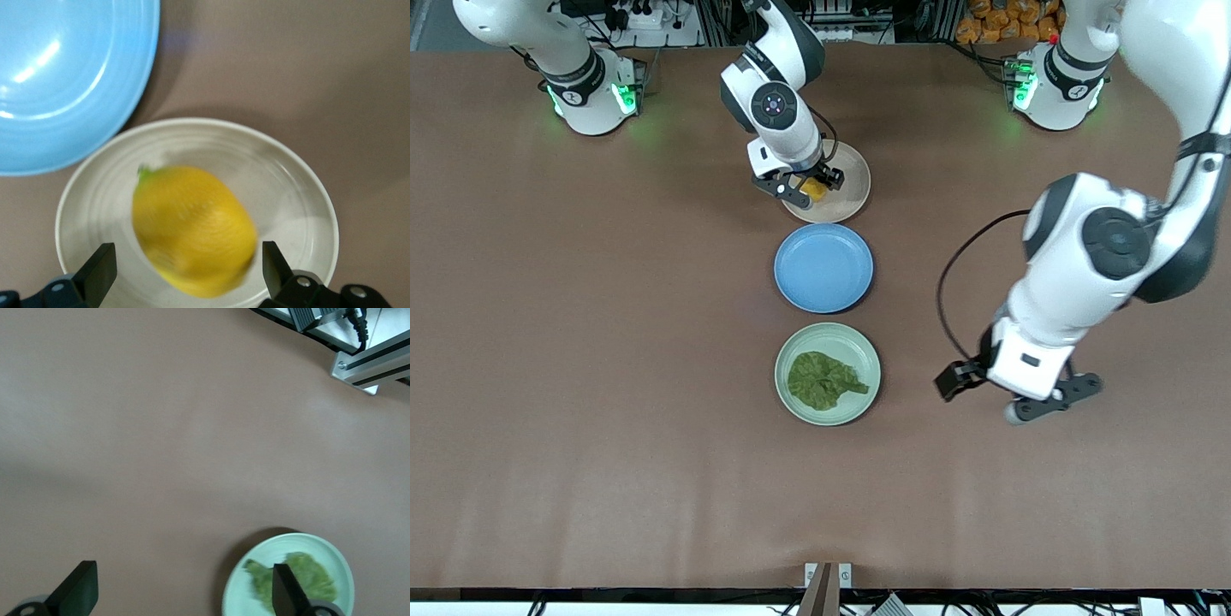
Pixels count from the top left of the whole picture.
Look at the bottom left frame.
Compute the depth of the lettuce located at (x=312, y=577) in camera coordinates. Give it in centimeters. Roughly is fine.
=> 44 cm
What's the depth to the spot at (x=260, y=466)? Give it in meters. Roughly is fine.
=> 0.43 m
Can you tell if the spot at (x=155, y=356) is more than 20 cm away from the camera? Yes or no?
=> yes
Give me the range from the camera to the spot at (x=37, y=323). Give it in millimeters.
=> 369 mm
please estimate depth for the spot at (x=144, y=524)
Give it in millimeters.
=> 399 mm
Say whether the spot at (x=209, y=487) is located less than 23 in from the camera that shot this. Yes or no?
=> yes
